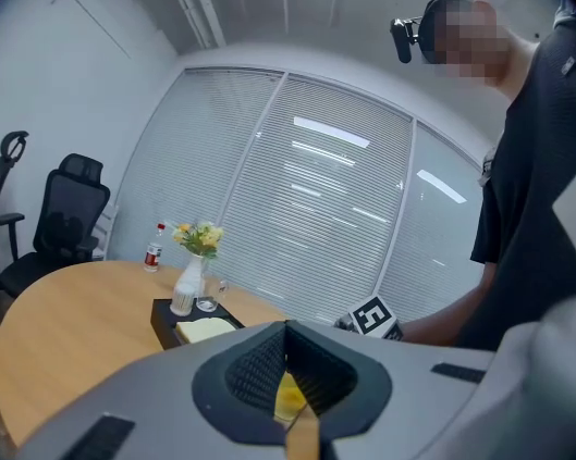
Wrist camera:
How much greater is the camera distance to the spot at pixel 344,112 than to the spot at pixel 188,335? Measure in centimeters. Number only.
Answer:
77.0
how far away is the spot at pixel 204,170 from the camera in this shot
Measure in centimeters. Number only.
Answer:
104.1
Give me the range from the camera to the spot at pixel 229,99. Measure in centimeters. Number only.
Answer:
108.1
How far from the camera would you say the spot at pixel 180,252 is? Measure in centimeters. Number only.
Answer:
97.4
